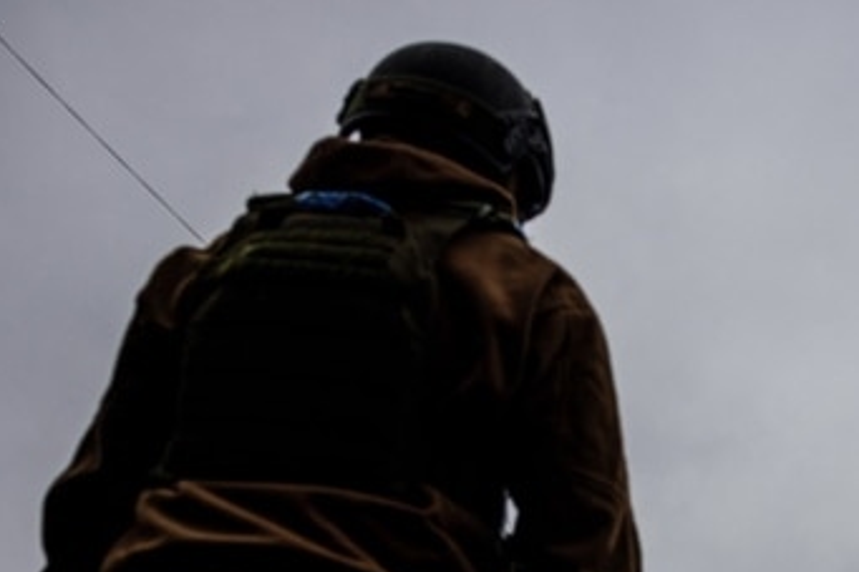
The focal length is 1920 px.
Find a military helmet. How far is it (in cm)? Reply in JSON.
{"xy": [459, 114], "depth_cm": 229.4}
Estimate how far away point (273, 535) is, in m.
1.842
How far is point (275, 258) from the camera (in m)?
1.987
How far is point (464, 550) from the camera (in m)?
1.960
